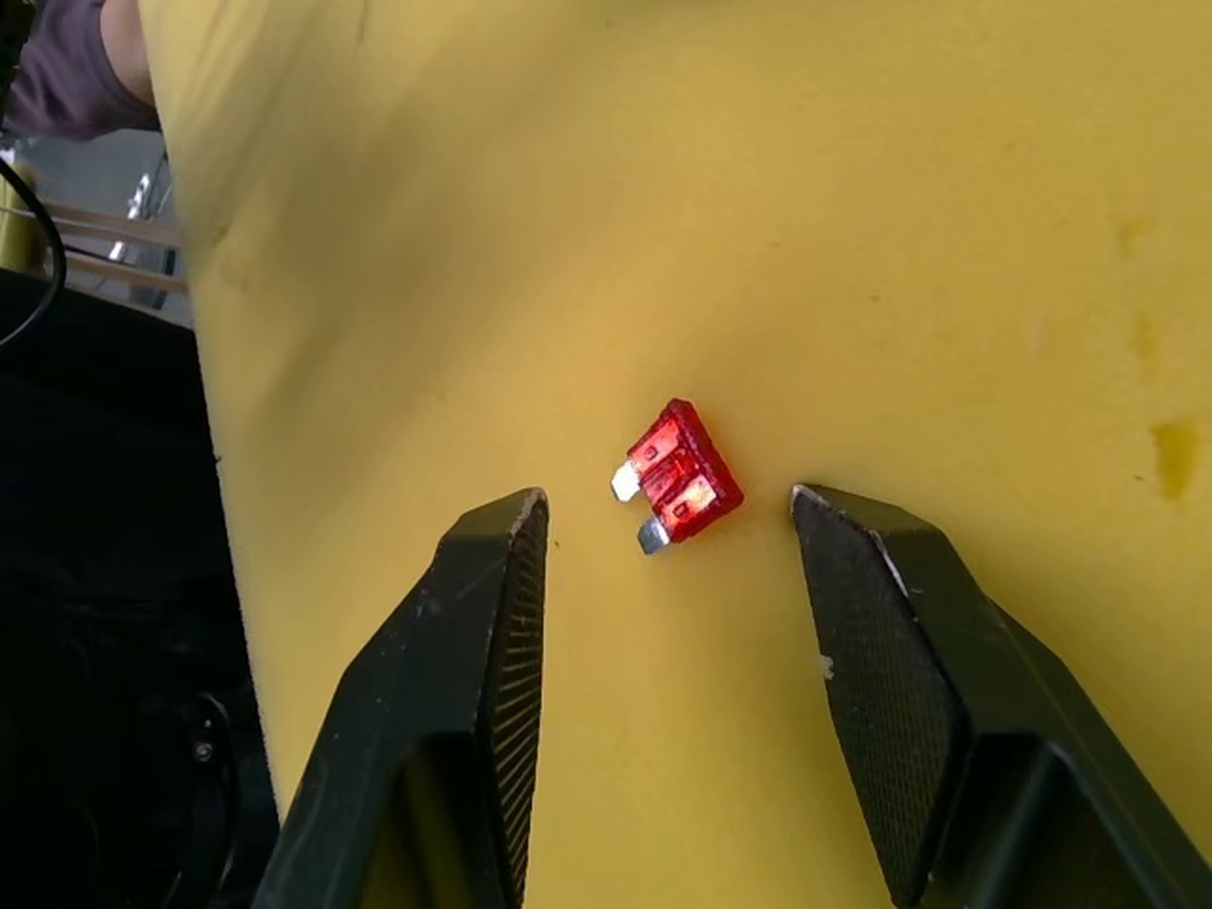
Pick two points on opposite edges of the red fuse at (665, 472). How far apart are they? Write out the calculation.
Physical size ≈ 1.7 cm
Edge pixels: (644, 436), (699, 532)
Size in pixels = √((699 - 644)² + (532 - 436)²) = 111 px
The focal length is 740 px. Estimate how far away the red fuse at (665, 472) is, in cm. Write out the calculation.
Distance from the camera = focal length × physical size / size in pixels = 740 × 1.7 / 111 = 11.3 cm
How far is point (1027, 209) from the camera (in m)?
0.088
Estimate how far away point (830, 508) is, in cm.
8.6
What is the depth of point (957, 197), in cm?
9.4
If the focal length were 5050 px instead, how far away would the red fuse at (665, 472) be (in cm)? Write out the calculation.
Distance from the camera = focal length × physical size / size in pixels = 5050 × 1.7 / 111 = 77.3 cm
